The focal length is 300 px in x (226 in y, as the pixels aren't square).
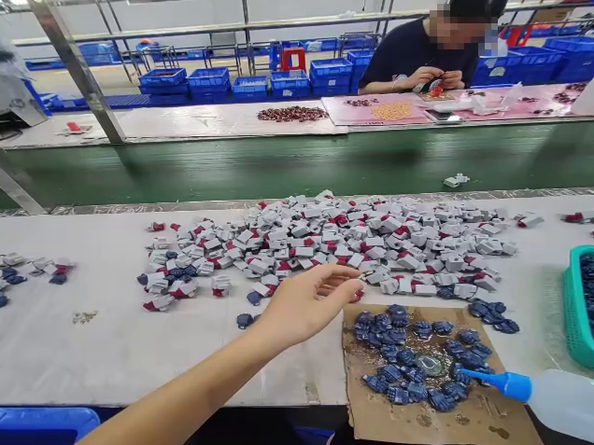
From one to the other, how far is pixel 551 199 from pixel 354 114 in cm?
65.6

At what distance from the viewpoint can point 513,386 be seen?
0.263 meters

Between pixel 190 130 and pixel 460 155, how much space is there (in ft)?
2.624

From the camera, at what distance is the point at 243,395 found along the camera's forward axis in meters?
0.285

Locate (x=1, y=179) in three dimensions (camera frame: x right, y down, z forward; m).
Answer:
(-0.529, -0.102, 0.480)

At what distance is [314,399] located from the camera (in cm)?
28.4

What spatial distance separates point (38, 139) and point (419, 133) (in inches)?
46.74

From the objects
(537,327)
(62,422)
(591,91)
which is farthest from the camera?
(591,91)

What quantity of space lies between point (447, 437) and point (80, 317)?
0.446 meters

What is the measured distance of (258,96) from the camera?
11.704ft

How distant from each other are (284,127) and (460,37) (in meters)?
0.648

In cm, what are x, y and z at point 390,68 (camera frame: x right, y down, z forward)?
(36.2, -81.6, 131.9)

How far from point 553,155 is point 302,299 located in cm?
95.9

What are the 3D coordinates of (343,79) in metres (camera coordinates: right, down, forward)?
(0.479, -2.076, 3.536)

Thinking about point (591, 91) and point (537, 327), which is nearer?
point (537, 327)

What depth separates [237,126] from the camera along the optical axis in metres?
0.965

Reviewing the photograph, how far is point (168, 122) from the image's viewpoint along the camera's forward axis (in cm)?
102.3

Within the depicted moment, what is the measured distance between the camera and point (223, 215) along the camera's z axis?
1.715 feet

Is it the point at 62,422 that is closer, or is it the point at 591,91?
the point at 62,422

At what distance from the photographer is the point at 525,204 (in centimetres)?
57.4

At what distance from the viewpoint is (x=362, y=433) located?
257mm

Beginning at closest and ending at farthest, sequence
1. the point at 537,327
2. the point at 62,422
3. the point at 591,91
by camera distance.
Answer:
the point at 62,422 → the point at 537,327 → the point at 591,91
